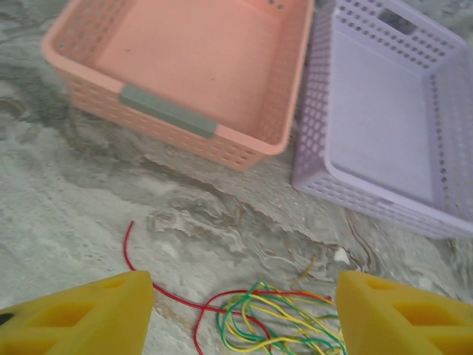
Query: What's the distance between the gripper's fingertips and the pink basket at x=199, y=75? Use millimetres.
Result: 310 mm
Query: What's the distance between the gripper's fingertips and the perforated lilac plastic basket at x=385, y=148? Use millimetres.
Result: 408 mm
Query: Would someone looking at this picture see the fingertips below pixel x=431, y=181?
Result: yes
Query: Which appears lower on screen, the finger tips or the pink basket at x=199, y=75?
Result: the finger tips
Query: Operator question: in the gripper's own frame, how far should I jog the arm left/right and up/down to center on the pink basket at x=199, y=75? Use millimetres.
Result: 54 mm left / 32 mm up
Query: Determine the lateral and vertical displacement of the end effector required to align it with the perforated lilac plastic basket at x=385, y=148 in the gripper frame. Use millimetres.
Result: 212 mm right / 74 mm down
